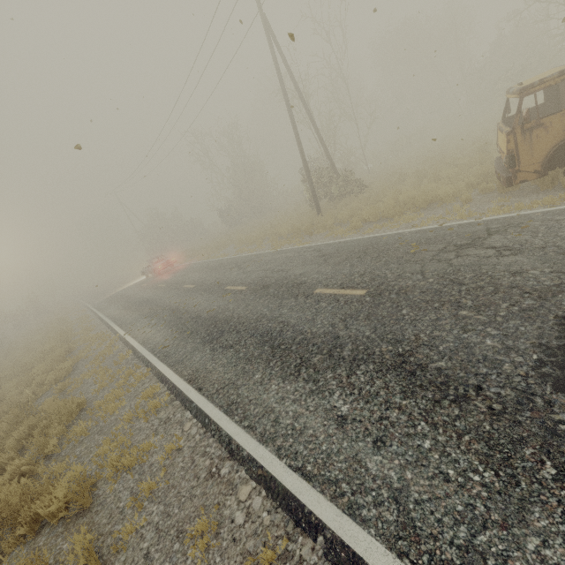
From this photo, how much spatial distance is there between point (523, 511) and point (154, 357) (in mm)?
8297

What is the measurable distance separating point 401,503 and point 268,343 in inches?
146

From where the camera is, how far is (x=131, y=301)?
18.1m

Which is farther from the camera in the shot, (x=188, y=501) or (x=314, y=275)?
(x=314, y=275)

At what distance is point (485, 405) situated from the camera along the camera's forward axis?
2900 millimetres

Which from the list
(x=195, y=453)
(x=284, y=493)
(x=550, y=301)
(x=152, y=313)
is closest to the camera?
(x=284, y=493)

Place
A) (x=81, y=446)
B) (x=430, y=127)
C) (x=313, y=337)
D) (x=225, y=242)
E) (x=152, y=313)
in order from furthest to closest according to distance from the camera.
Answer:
(x=430, y=127) → (x=225, y=242) → (x=152, y=313) → (x=81, y=446) → (x=313, y=337)

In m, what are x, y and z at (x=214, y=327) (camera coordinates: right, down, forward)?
(-1.92, 1.27, 8.04)

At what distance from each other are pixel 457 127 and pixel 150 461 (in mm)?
30510

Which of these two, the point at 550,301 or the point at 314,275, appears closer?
the point at 550,301

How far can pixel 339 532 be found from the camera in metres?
2.56

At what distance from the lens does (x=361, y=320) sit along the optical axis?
5164 millimetres

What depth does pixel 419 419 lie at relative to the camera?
3.09 m

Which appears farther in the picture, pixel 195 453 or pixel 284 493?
pixel 195 453

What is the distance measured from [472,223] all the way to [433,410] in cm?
568

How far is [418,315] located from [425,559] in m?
3.09

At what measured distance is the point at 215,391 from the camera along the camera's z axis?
5328mm

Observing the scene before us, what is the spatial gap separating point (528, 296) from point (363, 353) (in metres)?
2.39

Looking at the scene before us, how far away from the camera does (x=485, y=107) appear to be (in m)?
26.8

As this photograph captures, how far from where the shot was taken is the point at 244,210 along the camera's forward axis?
3177 centimetres

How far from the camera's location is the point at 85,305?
29.3 meters
